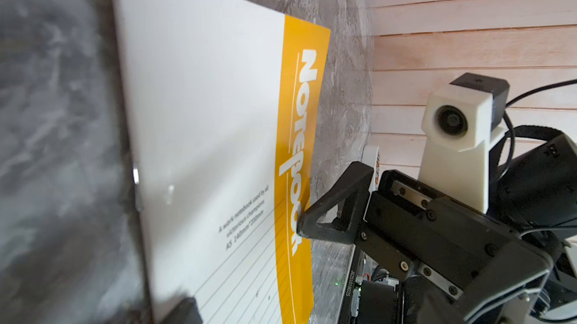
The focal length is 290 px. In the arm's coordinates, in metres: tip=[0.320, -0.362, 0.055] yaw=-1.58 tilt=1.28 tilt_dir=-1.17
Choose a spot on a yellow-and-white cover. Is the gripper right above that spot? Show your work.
Yellow-and-white cover: at (222, 63)
Where the gripper would land: (211, 284)
Error right in the picture ≈ 0.003 m
Error up in the picture ≈ 0.076 m
Picture right, in the arm's axes = (cos(yaw), sin(yaw)) = (cos(-1.58), sin(-1.58)) = (-0.009, -1.000)
Picture up, in the arm's axes = (-sin(yaw), cos(yaw)) = (1.000, -0.009)
Move = error right × picture right + error up × picture up = 0.003 × (-0.009, -1.000) + 0.076 × (1.000, -0.009) = (0.076, -0.004) m
Target = tip + move = (0.320, -0.362) + (0.076, -0.004) = (0.396, -0.366) m
Distance to move = √(0.076² + (-0.004)²) = 0.076 m
Lined up (within 0.02 m)? 0.076 ≥ 0.02, so no
